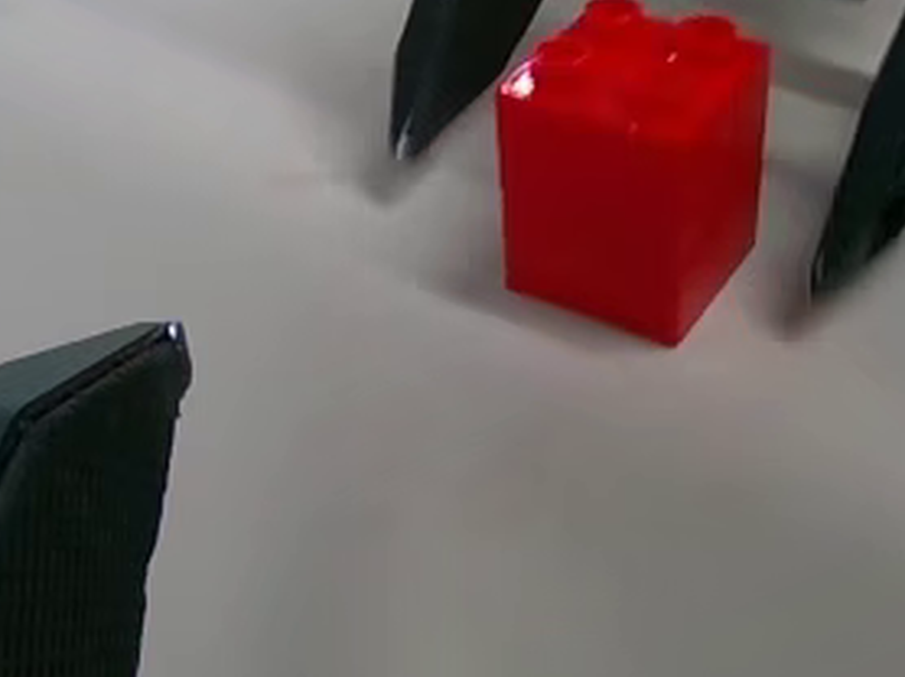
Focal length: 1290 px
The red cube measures 4.1 centimetres across.
